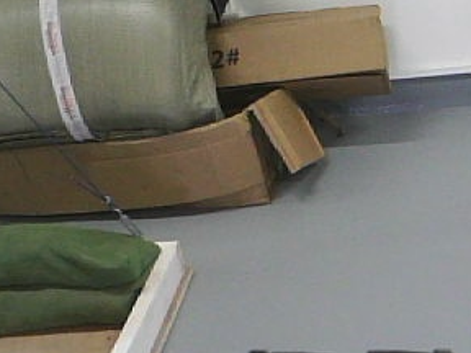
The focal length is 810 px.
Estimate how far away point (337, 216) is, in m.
2.01
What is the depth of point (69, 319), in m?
1.65
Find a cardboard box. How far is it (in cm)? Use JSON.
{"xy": [322, 54], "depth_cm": 217.2}
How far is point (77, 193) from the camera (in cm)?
208.3
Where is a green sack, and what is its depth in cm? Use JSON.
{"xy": [35, 254], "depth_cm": 162.2}
